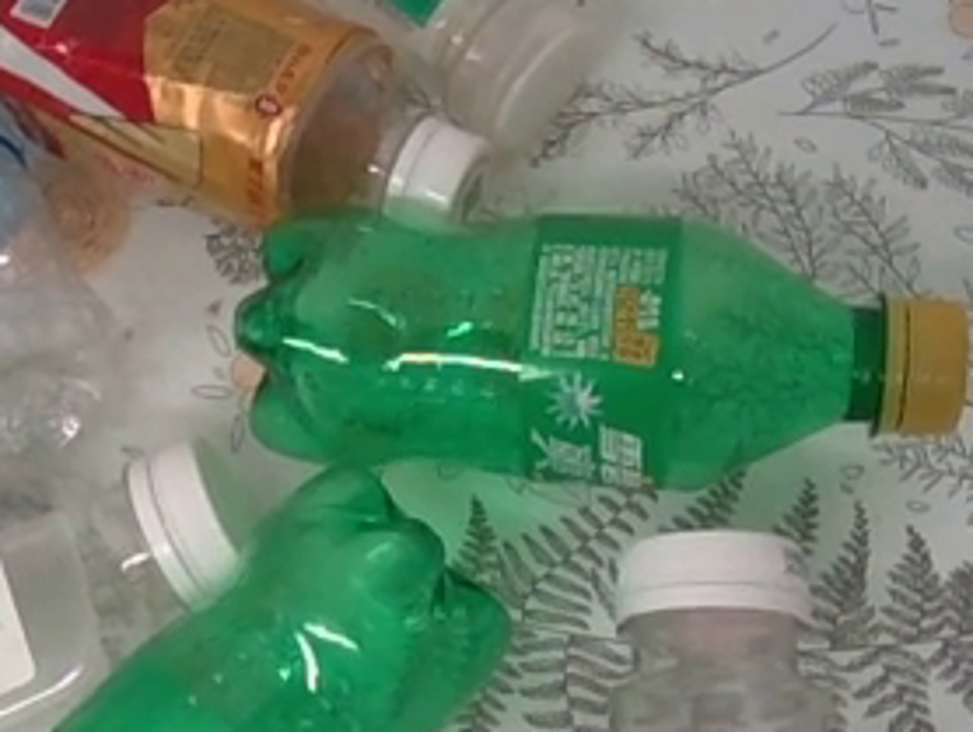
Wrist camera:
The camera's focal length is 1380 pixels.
width across the green bottle seen at x=547, y=348:
57 mm.
range to the green bottle seen at x=547, y=348:
292 mm.
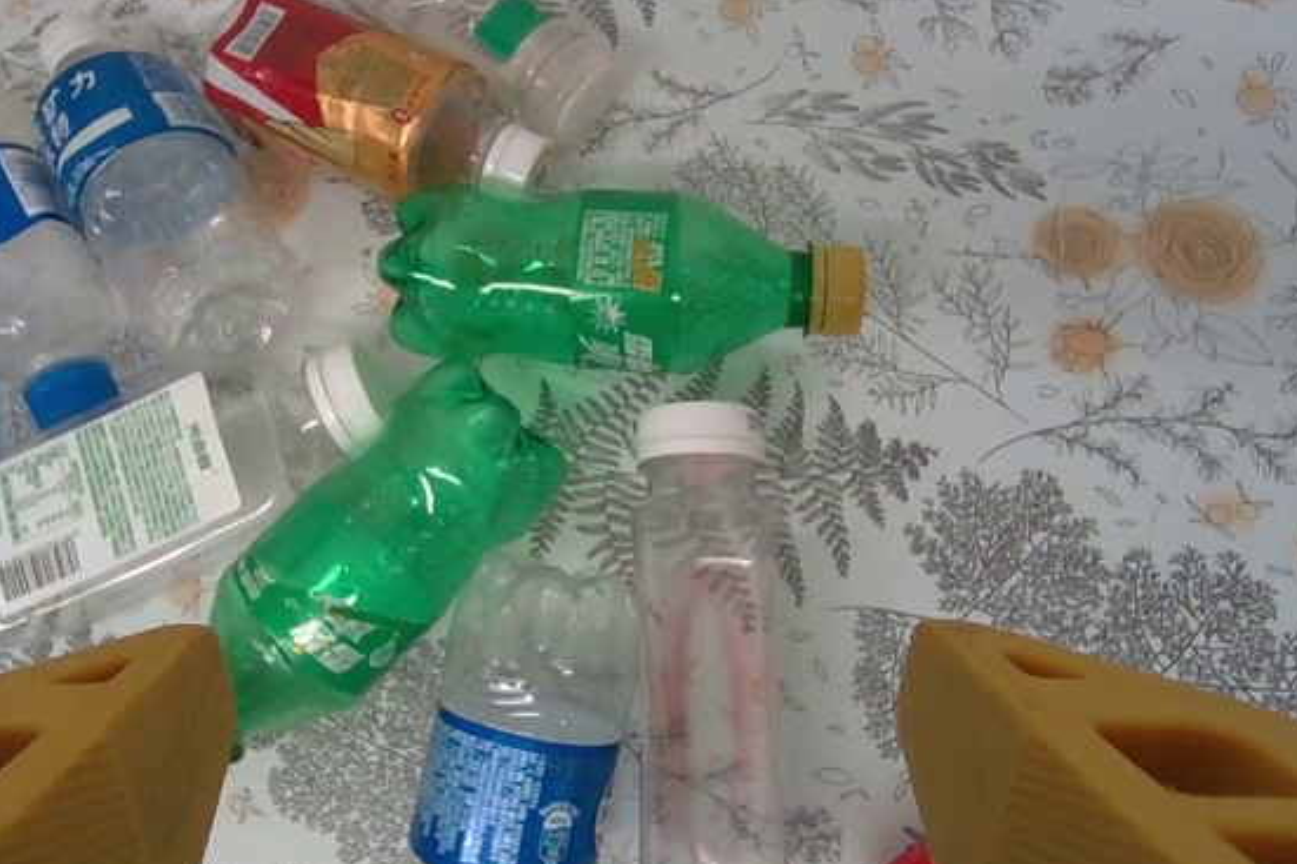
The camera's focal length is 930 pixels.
range to the green bottle seen at x=596, y=276:
293 mm.
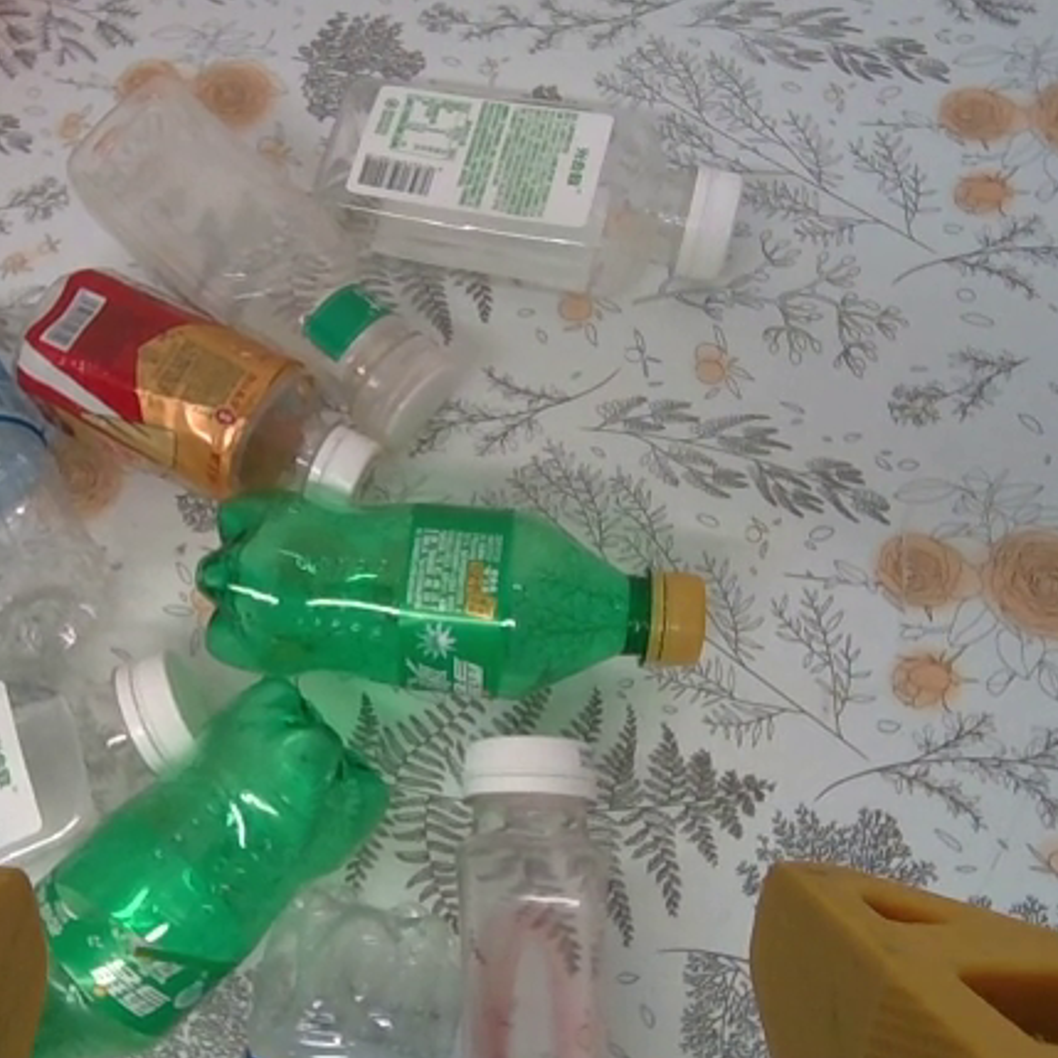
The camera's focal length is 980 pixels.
range to the green-and-white label seen at x=524, y=161:
363 mm.
